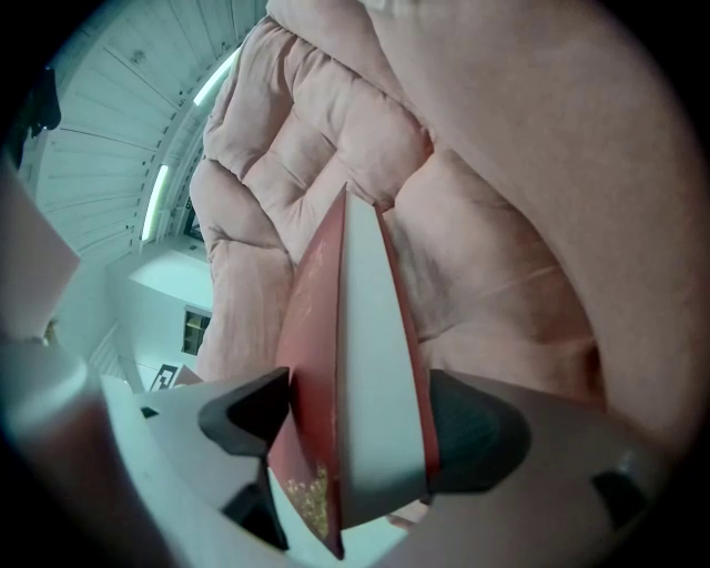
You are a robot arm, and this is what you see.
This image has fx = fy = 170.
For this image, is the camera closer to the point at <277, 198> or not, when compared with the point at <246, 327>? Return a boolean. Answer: False
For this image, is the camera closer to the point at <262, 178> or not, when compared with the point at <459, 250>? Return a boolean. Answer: False
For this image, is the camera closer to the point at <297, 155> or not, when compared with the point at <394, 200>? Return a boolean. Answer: False
